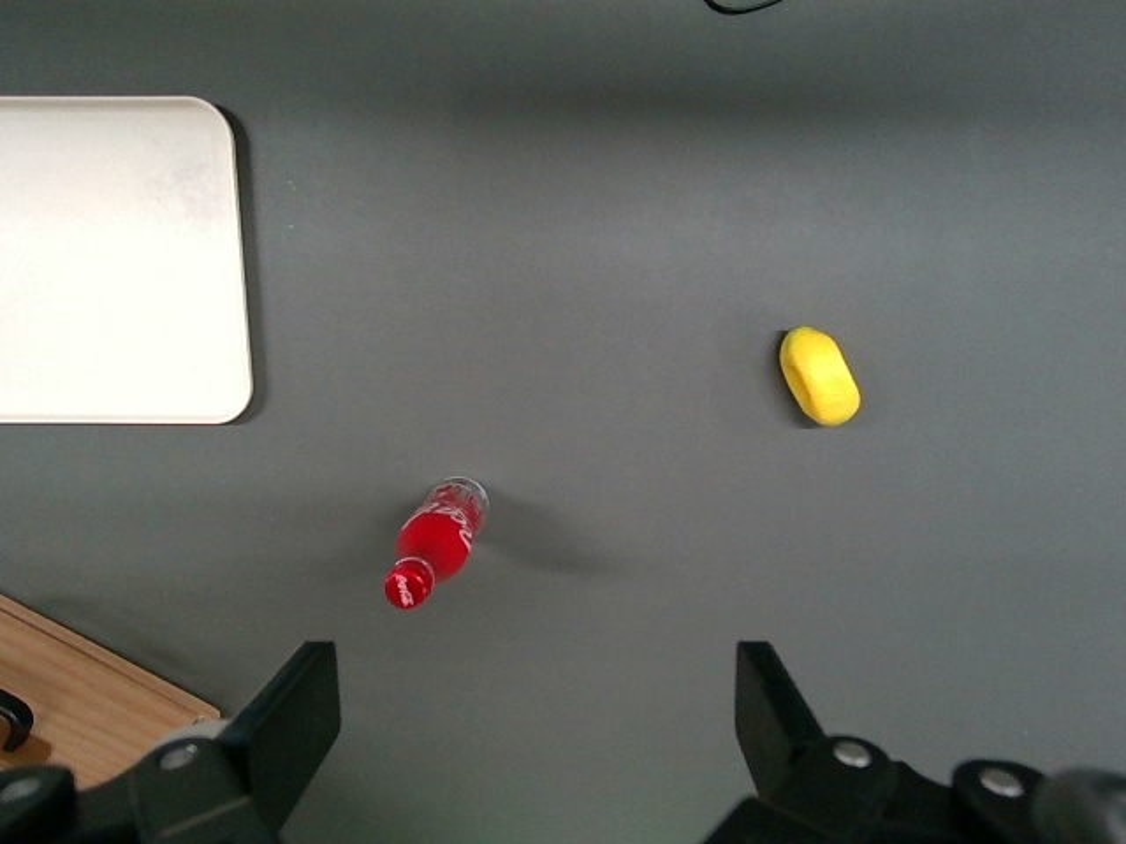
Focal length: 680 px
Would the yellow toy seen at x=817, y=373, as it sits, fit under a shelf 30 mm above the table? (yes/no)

no

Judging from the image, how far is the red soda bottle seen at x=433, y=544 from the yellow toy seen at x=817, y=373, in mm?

321 mm

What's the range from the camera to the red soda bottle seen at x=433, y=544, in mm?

468 mm

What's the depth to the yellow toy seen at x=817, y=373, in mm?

534 mm

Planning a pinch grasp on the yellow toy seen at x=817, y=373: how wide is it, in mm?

48 mm

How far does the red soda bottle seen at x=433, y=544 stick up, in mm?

189 mm

